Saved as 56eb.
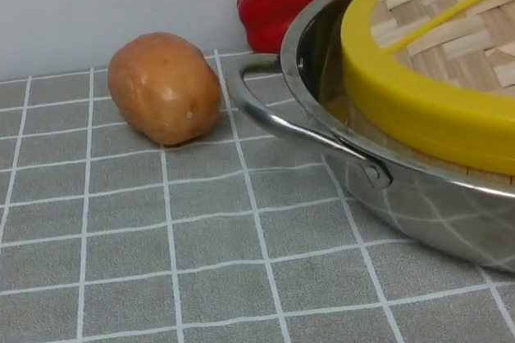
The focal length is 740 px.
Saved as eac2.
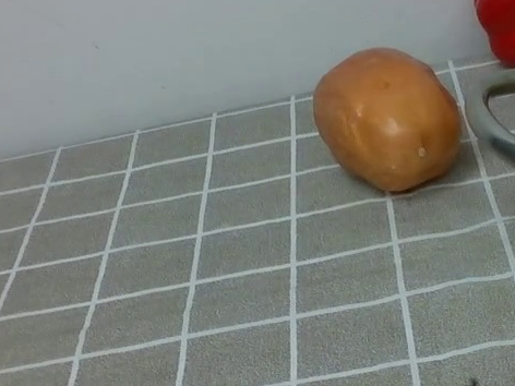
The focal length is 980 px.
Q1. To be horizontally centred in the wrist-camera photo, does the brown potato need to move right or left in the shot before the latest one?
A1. right

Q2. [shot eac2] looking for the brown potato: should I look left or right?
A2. right

